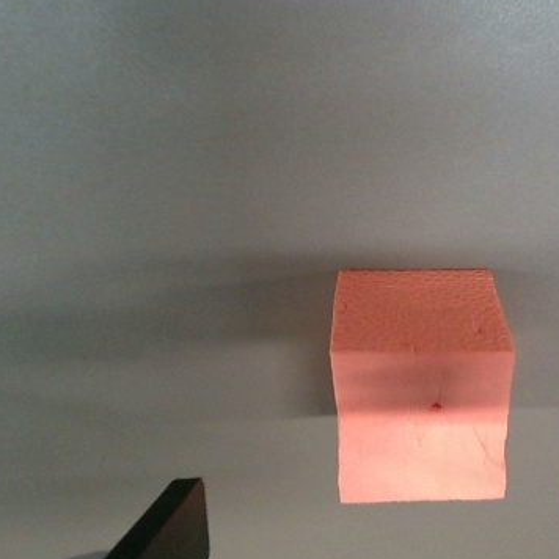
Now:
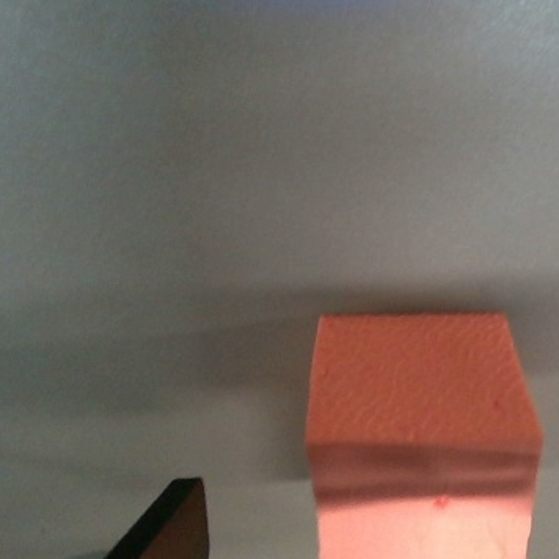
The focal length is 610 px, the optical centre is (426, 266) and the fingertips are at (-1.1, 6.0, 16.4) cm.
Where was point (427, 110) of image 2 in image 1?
[426, 102]
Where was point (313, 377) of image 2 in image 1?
[334, 312]
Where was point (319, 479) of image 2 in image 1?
[339, 387]
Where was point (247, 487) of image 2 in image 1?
[274, 422]
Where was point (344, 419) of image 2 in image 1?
[359, 339]
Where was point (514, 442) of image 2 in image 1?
[492, 355]
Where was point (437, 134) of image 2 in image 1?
[434, 121]
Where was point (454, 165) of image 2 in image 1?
[448, 146]
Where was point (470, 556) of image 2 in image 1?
[459, 456]
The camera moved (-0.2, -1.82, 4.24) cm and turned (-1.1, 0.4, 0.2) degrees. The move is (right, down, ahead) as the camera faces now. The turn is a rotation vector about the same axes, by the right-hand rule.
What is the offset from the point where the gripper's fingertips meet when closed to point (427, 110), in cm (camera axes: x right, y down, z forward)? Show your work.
Same point in image 1: (426, 102)
Lens distortion: small
Without the rotation = (426, 102) rotated by (1.1, -0.4, -0.2) degrees = (421, 89)
Shift in y = 89 − 110 = -21 px
Pixels from centre = 89 − 266 = -177 px
Depth = (focal length × move down − pixels from centre × move ahead) ÷ shift = (610 × (-1.82) − (-177) × 4.24) ÷ (-21) = (-1110.2 − (-750.48)) ÷ (-21) = -359.72 ÷ (-21) = 17.1 cm
Right of the camera = (x − centre x) × depth ÷ focal length = (427 − 426) × 17.1 ÷ 610 = 0.0 cm
Down from the camera = (y − centre y) × depth ÷ focal length = (110 − 266) × 17.1 ÷ 610 = -4.4 cm
From the fingertips = (right, down, depth) − fingertips = (0.0, -4.4, 17.1) − (-1.1, 6.0, 16.4) = (1.1, -10.4, 0.7) cm
Between the fingers? no
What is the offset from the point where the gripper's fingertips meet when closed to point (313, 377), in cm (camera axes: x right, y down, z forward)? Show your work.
Same point in image 1: (334, 312)
Lens distortion: small
Without the rotation = (334, 312) rotated by (1.1, -0.4, -0.2) degrees = (330, 301)
Shift in y = 301 − 377 = -76 px
Pixels from centre = 301 − 266 = 35 px
Depth = (focal length × move down − pixels from centre × move ahead) ÷ shift = (610 × (-1.82) − 35 × 4.24) ÷ (-76) = (-1110.2 − 148.4) ÷ (-76) = -1258.6 ÷ (-76) = 16.6 cm
Right of the camera = (x − centre x) × depth ÷ focal length = (313 − 426) × 16.6 ÷ 610 = -3.1 cm
Down from the camera = (y − centre y) × depth ÷ focal length = (377 − 266) × 16.6 ÷ 610 = 3.0 cm
From the fingertips = (right, down, depth) − fingertips = (-3.1, 3.0, 16.6) − (-1.1, 6.0, 16.4) = (-2.0, -3.0, 0.2) cm
Between the fingers? no
